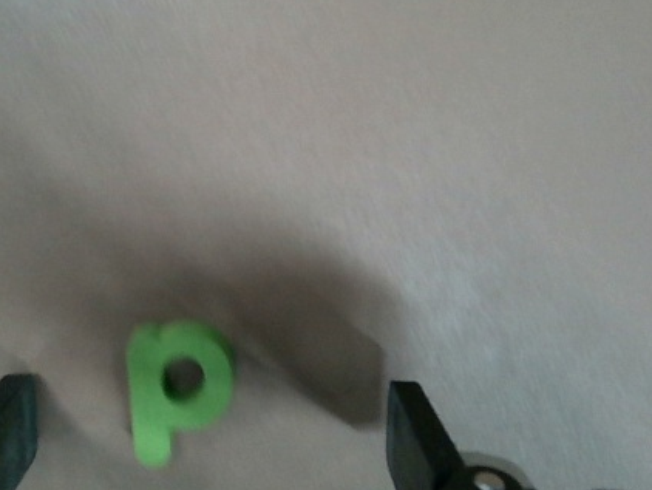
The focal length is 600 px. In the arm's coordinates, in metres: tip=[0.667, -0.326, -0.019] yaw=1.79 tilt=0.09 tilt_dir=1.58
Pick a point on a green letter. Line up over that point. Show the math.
Green letter: pixel (181, 385)
Where the gripper would land: (212, 409)
Offset right in the picture ≈ -0.008 m
Offset up in the picture ≈ 0.012 m
Picture right, in the arm's axes = (cos(yaw), sin(yaw)) = (cos(1.79), sin(1.79)) = (-0.217, 0.976)
Picture up, in the arm's axes = (-sin(yaw), cos(yaw)) = (-0.976, -0.217)
Move = offset right × picture right + offset up × picture up = -0.008 × (-0.217, 0.976) + 0.012 × (-0.976, -0.217) = (-0.010, -0.010) m
Goal = tip + move = (0.667, -0.326) + (-0.010, -0.010) = (0.657, -0.336) m
Distance to move = √((-0.010)² + (-0.010)²) = 0.014 m
Lined up already (within 0.02 m)? 0.014 < 0.02, so yes
